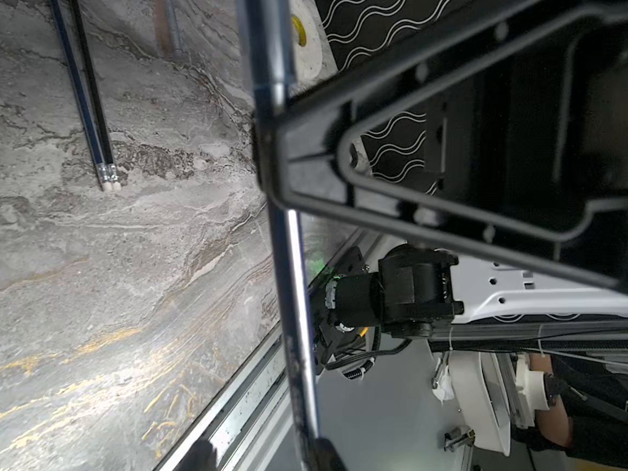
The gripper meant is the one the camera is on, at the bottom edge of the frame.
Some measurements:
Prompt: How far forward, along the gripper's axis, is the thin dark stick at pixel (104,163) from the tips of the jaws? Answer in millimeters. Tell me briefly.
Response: About 208 millimetres along the axis.

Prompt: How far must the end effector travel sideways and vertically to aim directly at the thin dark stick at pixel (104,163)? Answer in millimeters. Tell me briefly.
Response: 118 millimetres to the left and 23 millimetres up.

